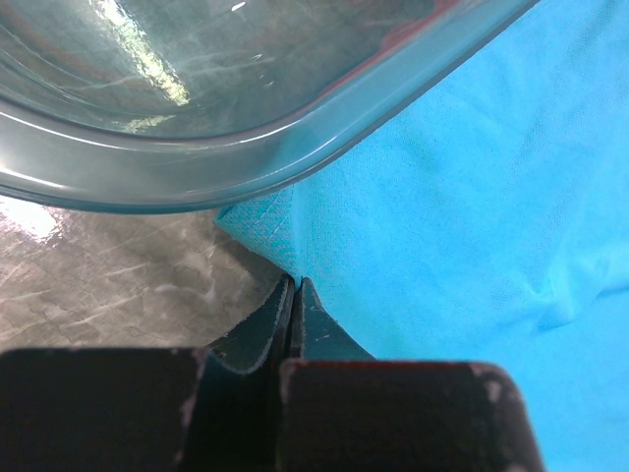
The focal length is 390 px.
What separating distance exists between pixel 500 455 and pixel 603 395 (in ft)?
1.36

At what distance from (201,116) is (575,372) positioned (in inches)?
13.36

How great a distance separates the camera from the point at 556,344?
0.29m

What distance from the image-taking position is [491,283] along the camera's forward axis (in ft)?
0.77

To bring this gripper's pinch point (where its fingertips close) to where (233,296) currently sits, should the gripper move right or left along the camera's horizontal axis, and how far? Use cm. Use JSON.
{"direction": "left", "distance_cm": 2.9}

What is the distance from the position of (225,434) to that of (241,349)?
3.1 centimetres

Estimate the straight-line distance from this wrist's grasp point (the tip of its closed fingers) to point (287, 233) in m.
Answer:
0.03

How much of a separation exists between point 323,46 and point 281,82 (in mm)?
26

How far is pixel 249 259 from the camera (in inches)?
6.72

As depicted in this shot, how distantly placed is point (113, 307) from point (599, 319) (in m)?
0.35

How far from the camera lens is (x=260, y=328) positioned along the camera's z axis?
0.300ft

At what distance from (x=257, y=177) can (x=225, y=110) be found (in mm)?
78

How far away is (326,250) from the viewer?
0.604ft

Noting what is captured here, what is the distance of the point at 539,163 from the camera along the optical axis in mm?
238

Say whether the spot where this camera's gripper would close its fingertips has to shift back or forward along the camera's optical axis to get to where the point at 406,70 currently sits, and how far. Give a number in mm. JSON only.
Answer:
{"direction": "back", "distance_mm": 49}

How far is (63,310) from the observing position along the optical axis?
0.14 m

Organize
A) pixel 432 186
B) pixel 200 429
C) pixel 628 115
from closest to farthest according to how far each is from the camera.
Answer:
pixel 200 429
pixel 432 186
pixel 628 115

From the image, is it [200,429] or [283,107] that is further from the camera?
[283,107]

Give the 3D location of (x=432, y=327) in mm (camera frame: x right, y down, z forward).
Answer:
(69, 52, 222)

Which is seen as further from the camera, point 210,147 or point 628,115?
point 628,115

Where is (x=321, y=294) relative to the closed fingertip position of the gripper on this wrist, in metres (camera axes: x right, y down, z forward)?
(0.010, 0.010, 0.038)

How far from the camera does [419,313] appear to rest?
0.710 ft

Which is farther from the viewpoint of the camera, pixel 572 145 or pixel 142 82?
pixel 572 145

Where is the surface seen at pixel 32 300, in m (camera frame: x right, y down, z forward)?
(-0.102, 0.022, 0.138)

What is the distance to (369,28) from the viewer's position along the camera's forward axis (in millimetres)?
174

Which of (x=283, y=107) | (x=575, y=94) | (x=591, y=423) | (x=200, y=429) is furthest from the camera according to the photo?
(x=591, y=423)

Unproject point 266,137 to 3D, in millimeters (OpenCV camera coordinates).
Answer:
(-11, -24, 89)
